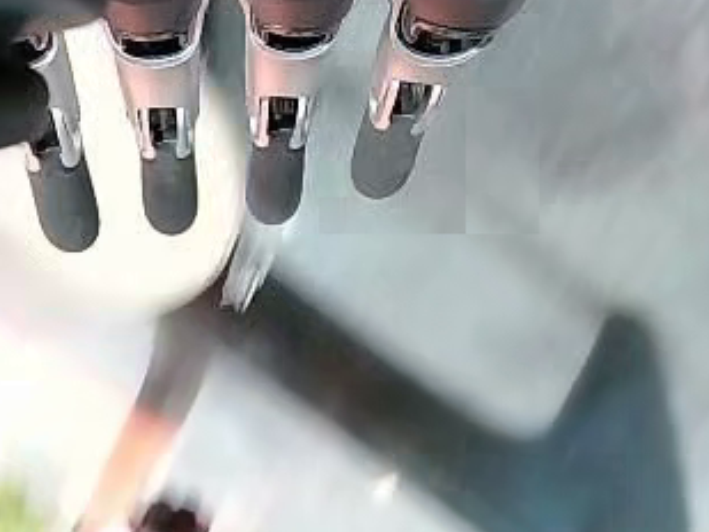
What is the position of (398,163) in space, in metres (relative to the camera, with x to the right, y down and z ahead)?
(0.009, -0.023, 0.183)

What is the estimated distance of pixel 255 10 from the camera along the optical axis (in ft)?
0.437

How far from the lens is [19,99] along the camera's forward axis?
2.55 inches

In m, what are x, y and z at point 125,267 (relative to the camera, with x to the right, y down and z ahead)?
(-0.147, -0.001, 0.452)

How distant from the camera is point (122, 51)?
0.507 ft

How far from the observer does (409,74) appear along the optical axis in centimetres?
15.3

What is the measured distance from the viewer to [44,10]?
61 millimetres

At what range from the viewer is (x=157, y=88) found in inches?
6.54

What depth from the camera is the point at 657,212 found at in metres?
0.817

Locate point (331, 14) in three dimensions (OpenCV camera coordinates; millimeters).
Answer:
(-5, -44, 140)

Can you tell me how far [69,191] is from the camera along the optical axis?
172 millimetres

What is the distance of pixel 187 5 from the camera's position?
13.4cm

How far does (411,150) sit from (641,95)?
0.623 m
